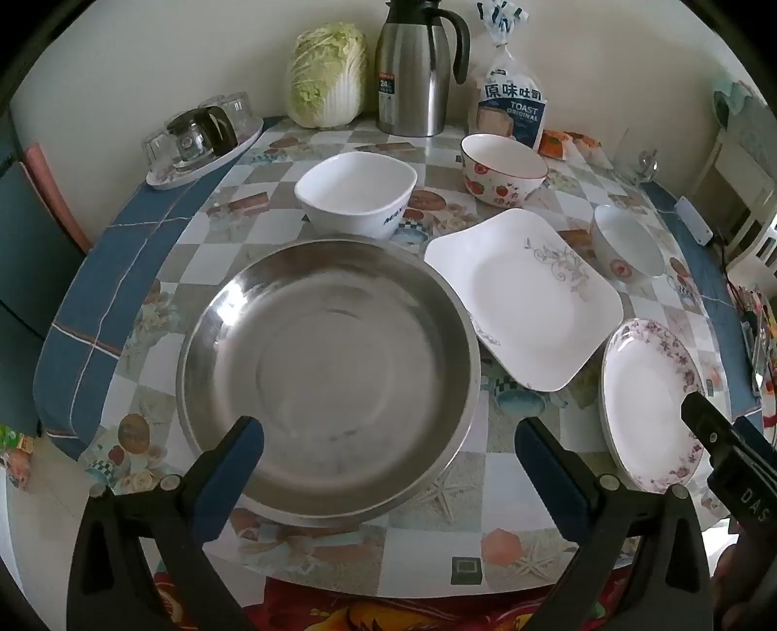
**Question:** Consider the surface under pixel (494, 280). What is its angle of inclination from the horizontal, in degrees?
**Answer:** 1

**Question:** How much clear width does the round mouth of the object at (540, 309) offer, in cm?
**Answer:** 18.2

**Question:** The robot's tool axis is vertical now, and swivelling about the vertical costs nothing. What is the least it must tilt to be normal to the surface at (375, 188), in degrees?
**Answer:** 81

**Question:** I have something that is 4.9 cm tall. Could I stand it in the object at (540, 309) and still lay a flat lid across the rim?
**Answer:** no

